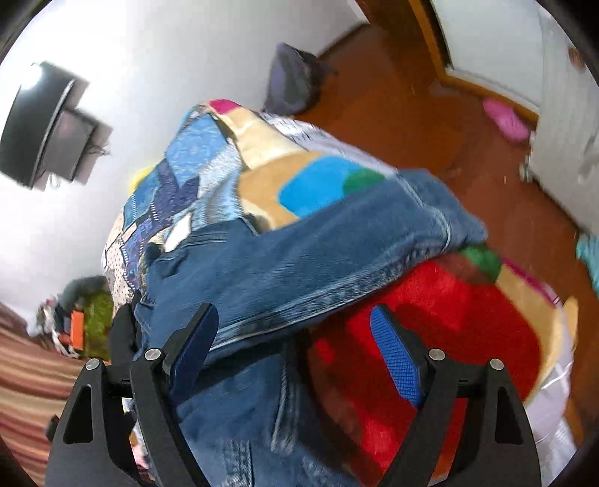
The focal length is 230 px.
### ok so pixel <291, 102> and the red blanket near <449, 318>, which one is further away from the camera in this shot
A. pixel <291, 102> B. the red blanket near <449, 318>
A.

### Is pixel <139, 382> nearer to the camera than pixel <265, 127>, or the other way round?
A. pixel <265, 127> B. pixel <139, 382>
B.

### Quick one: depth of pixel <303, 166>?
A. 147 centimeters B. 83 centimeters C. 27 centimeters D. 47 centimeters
C.

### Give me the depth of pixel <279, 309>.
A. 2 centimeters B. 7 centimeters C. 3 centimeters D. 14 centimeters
D.

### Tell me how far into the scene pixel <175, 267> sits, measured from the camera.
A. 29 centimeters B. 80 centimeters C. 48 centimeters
A.

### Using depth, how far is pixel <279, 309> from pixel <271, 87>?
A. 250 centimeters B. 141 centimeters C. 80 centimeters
B.

